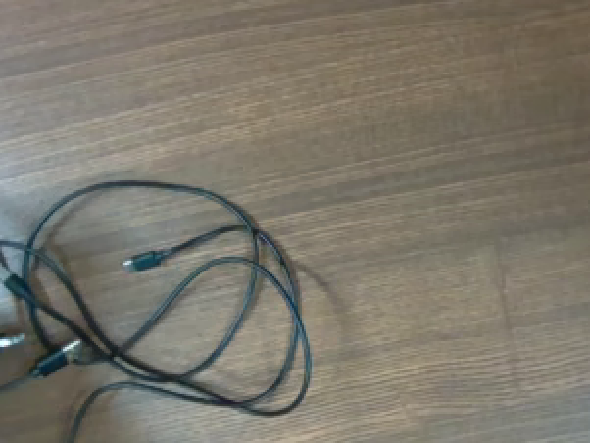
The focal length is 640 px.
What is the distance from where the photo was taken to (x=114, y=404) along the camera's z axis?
412 millimetres

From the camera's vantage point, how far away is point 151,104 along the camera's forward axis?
437mm

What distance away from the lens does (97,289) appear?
1.388 ft

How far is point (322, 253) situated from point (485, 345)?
0.395 ft

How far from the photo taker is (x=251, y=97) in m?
0.43

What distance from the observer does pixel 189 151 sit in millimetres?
431

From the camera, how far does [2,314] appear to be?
1.397 ft

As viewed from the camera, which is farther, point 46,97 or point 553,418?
point 46,97

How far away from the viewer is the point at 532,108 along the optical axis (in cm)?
41.7

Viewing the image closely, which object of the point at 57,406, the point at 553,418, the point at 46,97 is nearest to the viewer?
the point at 553,418

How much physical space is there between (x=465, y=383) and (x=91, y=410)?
0.24m

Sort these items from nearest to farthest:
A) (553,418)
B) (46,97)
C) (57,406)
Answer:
(553,418) → (57,406) → (46,97)

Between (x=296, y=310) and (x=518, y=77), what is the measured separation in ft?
0.70

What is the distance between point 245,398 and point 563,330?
8.22 inches

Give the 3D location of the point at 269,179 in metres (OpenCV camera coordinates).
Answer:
(-0.016, -0.027, 0.424)

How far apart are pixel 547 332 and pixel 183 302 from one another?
23.7 cm

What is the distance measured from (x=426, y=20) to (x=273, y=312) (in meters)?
0.22

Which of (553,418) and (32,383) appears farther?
(32,383)

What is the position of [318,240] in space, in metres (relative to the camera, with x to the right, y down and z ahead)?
(0.016, 0.013, 0.416)

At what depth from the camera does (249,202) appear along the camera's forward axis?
16.66 inches

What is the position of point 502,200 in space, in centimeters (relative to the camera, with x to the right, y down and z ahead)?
(13.6, -1.3, 41.0)

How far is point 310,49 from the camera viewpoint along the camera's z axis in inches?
17.09

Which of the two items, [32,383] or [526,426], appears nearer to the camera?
[526,426]
